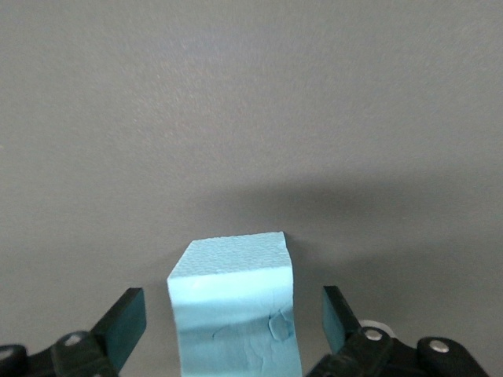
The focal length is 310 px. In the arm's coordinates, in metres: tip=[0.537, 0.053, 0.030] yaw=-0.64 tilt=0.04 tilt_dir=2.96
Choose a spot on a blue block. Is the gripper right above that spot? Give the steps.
Blue block: at (231, 283)
Going straight down, the gripper lands at: (234, 306)
Error right in the picture ≈ 0.002 m
Error up in the picture ≈ 0.027 m
Picture right, in the arm's axes = (cos(yaw), sin(yaw)) = (cos(-0.64), sin(-0.64)) = (0.802, -0.597)
Picture up, in the arm's axes = (-sin(yaw), cos(yaw)) = (0.597, 0.802)
Move = error right · picture right + error up · picture up = 0.002 · (0.802, -0.597) + 0.027 · (0.597, 0.802) = (0.018, 0.020) m
Goal = tip + move = (0.537, 0.053) + (0.018, 0.020) = (0.555, 0.073) m
Length of the move = √(0.018² + 0.020²) = 0.027 m
Lined up (within 0.02 m)? 0.027 ≥ 0.02, so no
